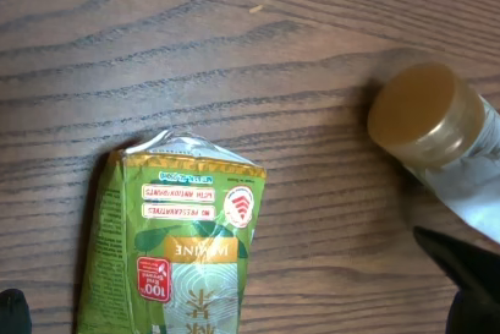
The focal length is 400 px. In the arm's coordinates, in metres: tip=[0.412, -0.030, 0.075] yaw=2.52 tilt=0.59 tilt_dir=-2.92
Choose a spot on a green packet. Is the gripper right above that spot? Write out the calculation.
Green packet: at (179, 195)
Spot straight below the gripper: (180, 271)
Gap right in the image ≈ 0.001 m
Gap up in the image ≈ 0.025 m
Image right, in the arm's axes = (cos(yaw), sin(yaw)) = (cos(2.52), sin(2.52)) = (-0.813, 0.582)
Image up, in the arm's axes = (-sin(yaw), cos(yaw)) = (-0.582, -0.813)
Move = gap right × image right + gap up × image up = 0.001 × (-0.813, 0.582) + 0.025 × (-0.582, -0.813) = (-0.015, -0.020) m
Target = tip + move = (0.412, -0.030) + (-0.015, -0.020) = (0.397, -0.050) m
Length of the move = √((-0.015)² + (-0.020)²) = 0.025 m
Lined up (within 0.02 m)? 0.025 ≥ 0.02, so no
